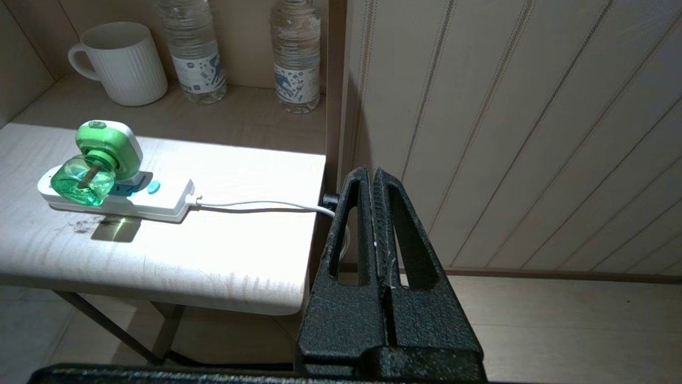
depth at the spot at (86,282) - 13.7 in
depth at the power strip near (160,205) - 14.7 in
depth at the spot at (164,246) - 14.4 in
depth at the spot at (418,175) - 30.9 in
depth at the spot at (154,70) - 20.5 in
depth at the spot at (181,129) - 19.5 in
